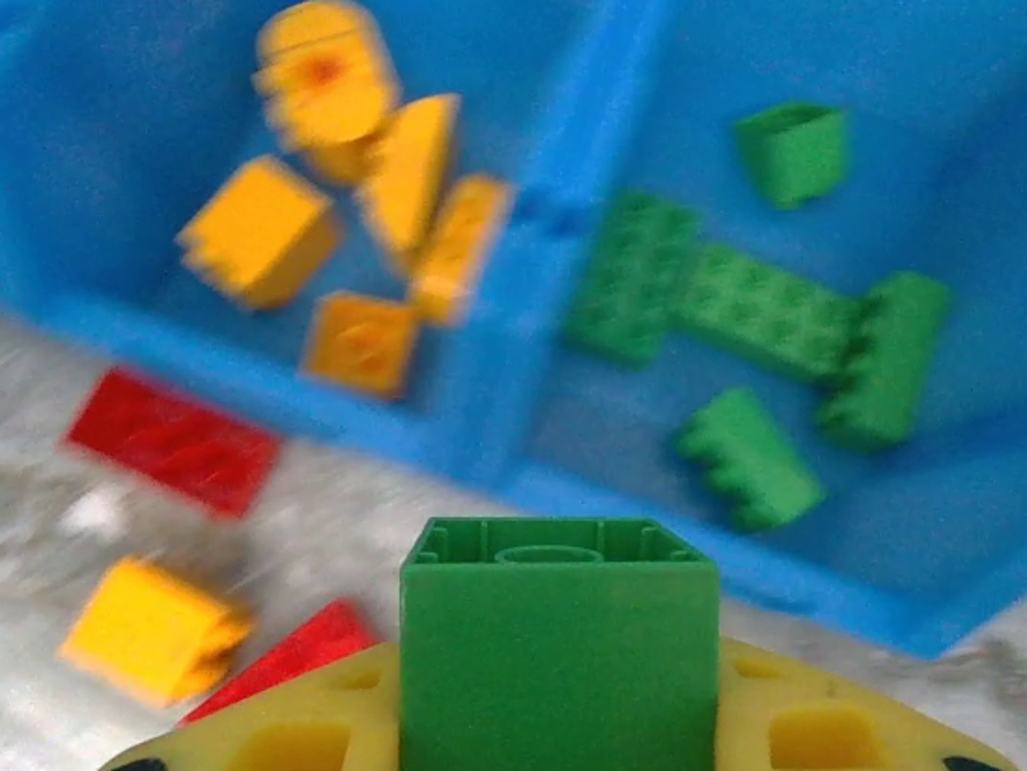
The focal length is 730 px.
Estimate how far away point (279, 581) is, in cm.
26.3
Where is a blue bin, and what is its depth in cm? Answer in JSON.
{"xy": [103, 105], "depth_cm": 21.8}
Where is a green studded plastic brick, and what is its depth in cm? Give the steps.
Location: (561, 641)
Endpoints: (402, 685), (717, 685)
Apparent size = 717 - 402 = 315 px
Actual size ≈ 3.0 cm
Distance = focal length · actual size / apparent size = 730 · 3.0 / 315 = 7.0 cm
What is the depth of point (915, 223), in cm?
30.8
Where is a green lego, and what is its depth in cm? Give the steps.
Location: (755, 467)
Endpoints: (705, 408), (789, 520)
Apparent size = √((789 - 705)² + (520 - 408)²) = 140 px
Actual size ≈ 4.7 cm
Distance = focal length · actual size / apparent size = 730 · 4.7 / 140 = 24.5 cm
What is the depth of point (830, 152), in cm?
28.9
